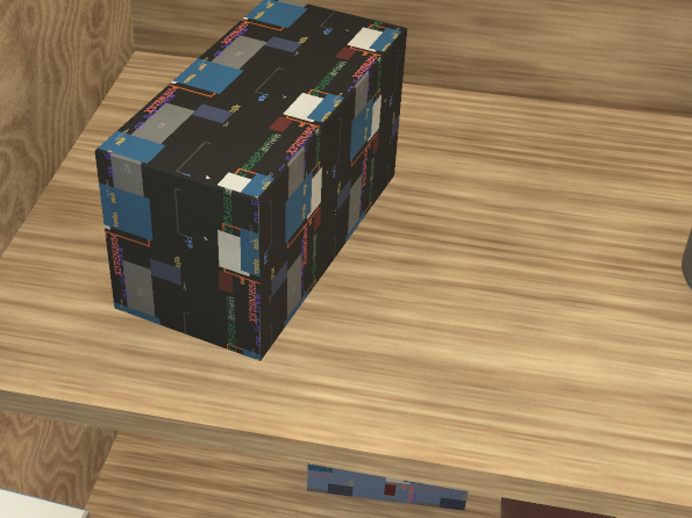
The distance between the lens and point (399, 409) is 40.0 cm.
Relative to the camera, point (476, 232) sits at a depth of 48.1 cm.
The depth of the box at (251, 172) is 37.6 cm.
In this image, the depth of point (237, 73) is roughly 42.6 cm.
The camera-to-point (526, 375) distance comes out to 41.6 cm.
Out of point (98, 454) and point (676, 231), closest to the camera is point (676, 231).
